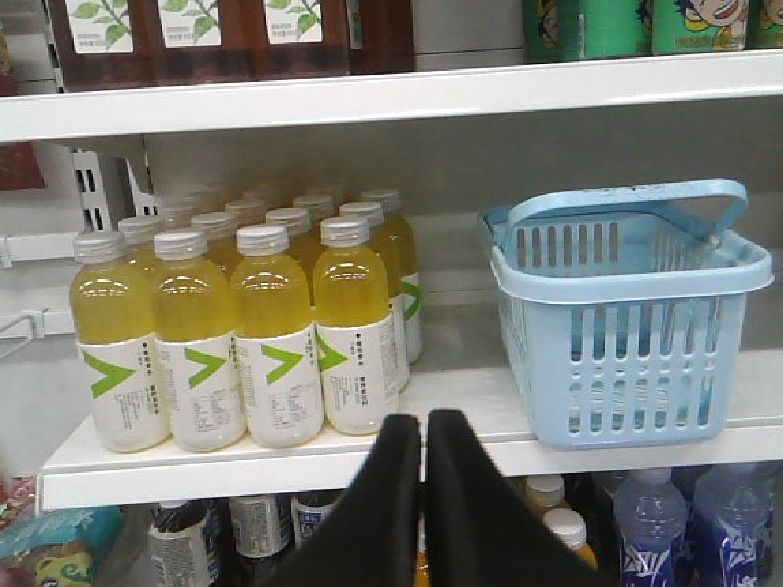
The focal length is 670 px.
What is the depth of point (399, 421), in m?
0.11
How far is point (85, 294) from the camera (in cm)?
54.1
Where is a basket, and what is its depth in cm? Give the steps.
Location: (627, 360)
Edge pixels: (623, 188), (646, 445)
Apparent size = √((646 - 623)² + (445 - 188)²) = 258 px
Actual size ≈ 20.3 cm
Distance from the camera = focal length × actual size / apparent size = 670 × 20.3 / 258 = 52.7 cm
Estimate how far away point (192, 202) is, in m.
0.70
